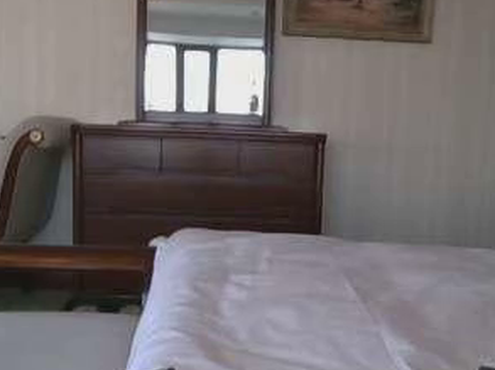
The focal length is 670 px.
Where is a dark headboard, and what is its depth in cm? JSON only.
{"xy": [151, 181], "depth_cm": 302.7}
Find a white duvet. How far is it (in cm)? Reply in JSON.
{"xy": [294, 337], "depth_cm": 88.0}
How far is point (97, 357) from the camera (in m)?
1.253
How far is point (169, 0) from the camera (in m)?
3.343
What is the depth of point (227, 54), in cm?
341.7
